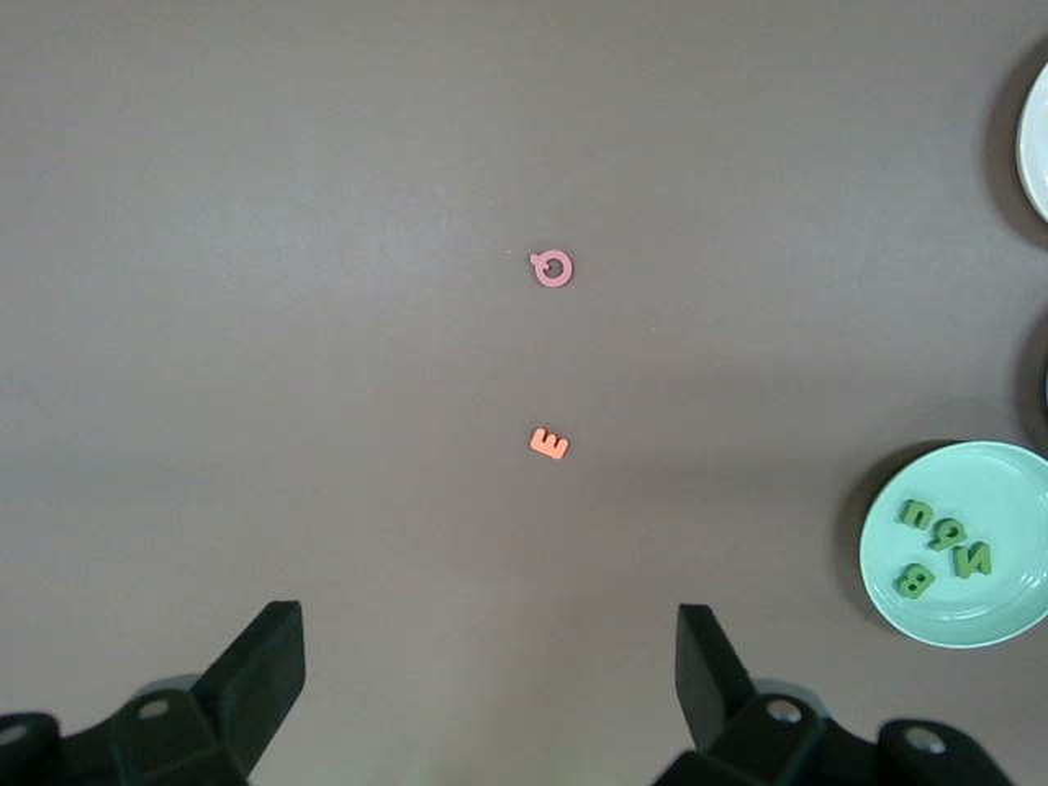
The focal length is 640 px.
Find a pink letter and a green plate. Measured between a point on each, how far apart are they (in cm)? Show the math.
Pink letter: at (555, 269), depth ≈ 57.0 cm
Green plate: at (1002, 492), depth ≈ 58.2 cm
Offset across the image ≈ 46.1 cm
Depth offset = 58.2 - 57.0 = 1.2 cm
Straight-line distance = √(offset across the image² + depth offset²) = √(46.1² + 1.2²) = 46.1 cm
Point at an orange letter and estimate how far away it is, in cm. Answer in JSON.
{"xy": [551, 442], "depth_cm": 59.0}
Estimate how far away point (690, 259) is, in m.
0.566
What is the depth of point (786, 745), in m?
0.096
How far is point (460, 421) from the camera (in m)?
0.597
